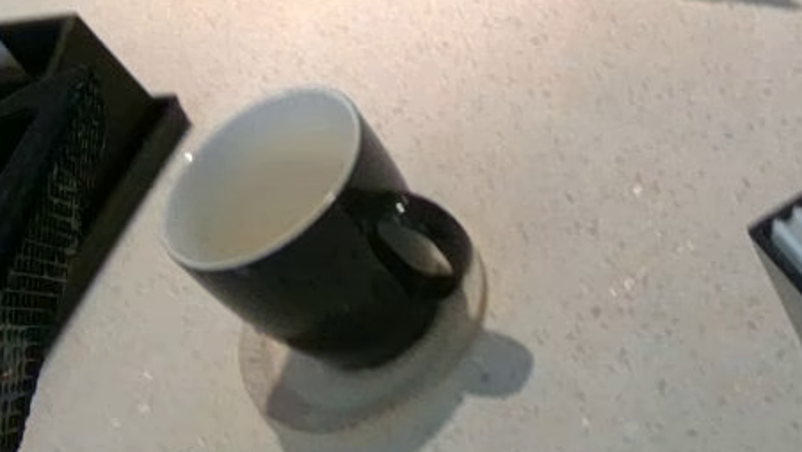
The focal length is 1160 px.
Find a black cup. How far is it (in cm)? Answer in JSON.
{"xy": [299, 230], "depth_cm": 41.1}
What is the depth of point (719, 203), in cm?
45.5
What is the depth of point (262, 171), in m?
0.459
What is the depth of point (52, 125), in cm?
10.6
